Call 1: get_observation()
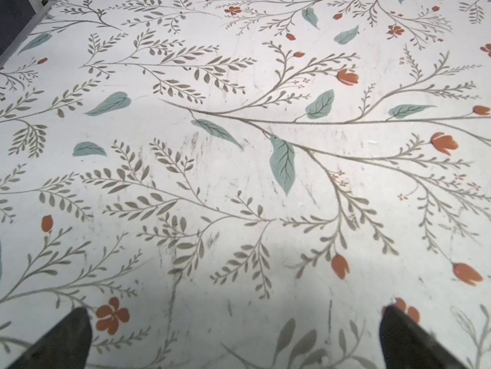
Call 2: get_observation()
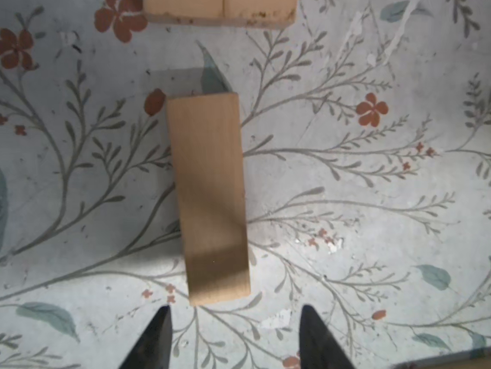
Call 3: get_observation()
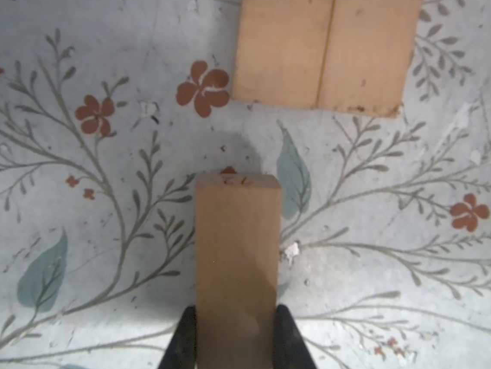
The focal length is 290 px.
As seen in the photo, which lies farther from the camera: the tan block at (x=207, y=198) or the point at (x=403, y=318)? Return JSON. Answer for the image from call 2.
{"value": "point at (x=403, y=318)"}
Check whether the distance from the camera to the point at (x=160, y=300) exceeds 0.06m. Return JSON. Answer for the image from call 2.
{"value": true}
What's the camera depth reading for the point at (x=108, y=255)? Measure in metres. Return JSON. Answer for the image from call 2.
{"value_m": 0.12}
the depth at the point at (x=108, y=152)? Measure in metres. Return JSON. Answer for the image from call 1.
{"value_m": 0.18}
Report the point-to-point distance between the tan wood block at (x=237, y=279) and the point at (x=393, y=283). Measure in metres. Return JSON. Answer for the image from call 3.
{"value_m": 0.07}
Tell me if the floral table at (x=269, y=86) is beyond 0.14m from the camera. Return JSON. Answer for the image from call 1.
{"value": true}
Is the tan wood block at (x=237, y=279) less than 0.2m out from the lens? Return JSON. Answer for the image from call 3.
{"value": true}
